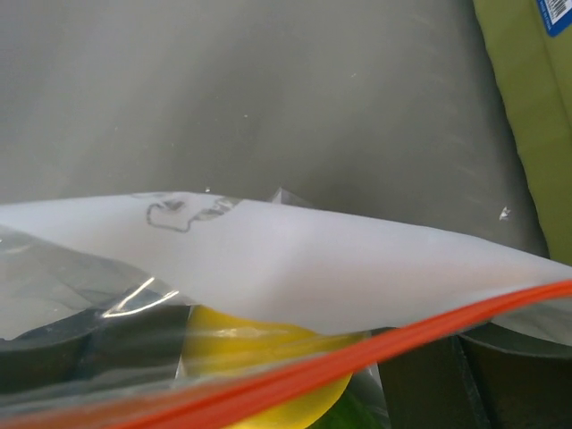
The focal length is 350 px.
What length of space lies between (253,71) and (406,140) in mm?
90

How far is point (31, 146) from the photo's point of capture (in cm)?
19.7

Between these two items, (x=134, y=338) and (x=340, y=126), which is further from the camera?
(x=340, y=126)

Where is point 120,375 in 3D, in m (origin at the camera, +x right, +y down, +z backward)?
(-0.038, 0.036, -0.079)

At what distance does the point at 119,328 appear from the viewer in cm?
8.0

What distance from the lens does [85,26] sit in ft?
0.647

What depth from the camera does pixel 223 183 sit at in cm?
19.0

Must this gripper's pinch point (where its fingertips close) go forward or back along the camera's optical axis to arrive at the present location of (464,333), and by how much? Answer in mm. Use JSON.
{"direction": "back", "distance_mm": 75}

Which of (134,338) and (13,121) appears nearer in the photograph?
(134,338)

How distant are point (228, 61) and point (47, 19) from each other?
109 mm

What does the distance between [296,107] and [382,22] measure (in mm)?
65

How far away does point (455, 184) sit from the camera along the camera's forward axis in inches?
7.15

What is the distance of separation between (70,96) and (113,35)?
4.3 cm

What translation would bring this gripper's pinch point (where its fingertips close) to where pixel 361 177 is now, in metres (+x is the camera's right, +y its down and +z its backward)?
(0.044, -0.041, -0.036)

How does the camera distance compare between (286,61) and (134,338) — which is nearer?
(134,338)

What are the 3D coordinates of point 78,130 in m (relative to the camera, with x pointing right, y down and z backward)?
(-0.117, -0.049, -0.196)

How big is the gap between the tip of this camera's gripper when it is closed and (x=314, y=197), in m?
0.052

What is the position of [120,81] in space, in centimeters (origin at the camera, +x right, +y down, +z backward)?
(-9.3, -7.6, -19.5)

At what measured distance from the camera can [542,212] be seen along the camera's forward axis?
0.501ft

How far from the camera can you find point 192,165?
7.52 inches

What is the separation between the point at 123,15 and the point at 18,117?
0.275 feet

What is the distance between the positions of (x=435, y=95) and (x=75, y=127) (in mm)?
199

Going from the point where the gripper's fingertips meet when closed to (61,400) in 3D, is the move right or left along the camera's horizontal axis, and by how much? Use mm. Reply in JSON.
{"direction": "left", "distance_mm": 35}

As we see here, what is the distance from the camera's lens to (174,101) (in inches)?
7.59

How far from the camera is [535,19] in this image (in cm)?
12.2
